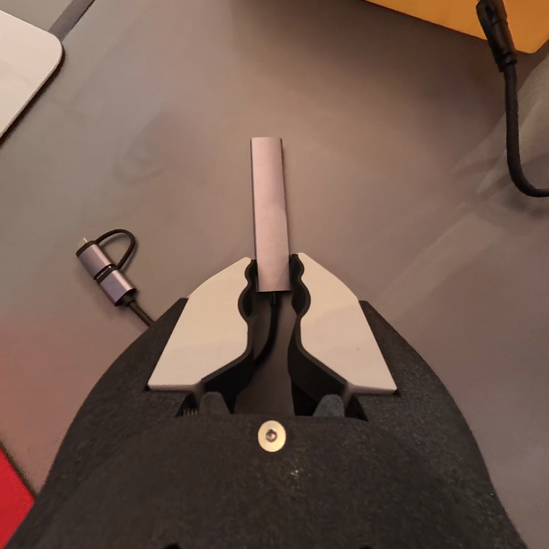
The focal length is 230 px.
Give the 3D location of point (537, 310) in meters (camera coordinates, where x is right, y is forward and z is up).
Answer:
(0.141, 0.124, -0.019)

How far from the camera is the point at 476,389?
121 millimetres

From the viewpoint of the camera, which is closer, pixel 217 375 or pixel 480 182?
pixel 217 375

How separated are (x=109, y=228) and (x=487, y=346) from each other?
0.824 ft

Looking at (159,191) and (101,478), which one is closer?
(101,478)

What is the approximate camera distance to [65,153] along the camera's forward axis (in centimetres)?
18.8

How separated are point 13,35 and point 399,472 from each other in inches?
16.32

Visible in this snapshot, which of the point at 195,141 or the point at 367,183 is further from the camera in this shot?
the point at 195,141

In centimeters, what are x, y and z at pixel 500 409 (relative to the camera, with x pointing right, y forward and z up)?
(11.6, 11.8, -6.9)

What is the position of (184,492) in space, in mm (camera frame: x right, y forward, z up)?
(-16, 41, -39)

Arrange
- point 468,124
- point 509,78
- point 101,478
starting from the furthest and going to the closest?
point 468,124
point 509,78
point 101,478

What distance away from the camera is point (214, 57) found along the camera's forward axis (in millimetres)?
185

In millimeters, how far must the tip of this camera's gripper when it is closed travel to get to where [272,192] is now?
46

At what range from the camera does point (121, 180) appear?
0.576 ft

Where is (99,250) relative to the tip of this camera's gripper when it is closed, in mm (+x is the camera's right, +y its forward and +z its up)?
(-121, 17, 8)

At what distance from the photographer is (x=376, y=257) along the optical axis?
14.0 centimetres

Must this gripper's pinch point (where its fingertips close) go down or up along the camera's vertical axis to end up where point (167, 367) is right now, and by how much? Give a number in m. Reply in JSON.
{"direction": "down", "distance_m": 0.036}

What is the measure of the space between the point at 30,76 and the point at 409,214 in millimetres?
334

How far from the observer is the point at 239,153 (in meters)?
0.17

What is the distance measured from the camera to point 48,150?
0.19m

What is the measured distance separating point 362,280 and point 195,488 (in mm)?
123

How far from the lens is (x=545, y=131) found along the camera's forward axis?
14.0 cm

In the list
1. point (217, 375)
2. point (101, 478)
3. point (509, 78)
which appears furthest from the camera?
point (509, 78)

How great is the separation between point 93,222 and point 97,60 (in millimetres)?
153

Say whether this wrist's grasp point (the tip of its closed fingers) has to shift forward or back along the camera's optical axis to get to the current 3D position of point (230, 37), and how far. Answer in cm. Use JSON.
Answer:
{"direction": "forward", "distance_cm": 4.3}

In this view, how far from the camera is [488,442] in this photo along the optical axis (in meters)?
0.12

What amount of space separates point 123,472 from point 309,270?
92 millimetres
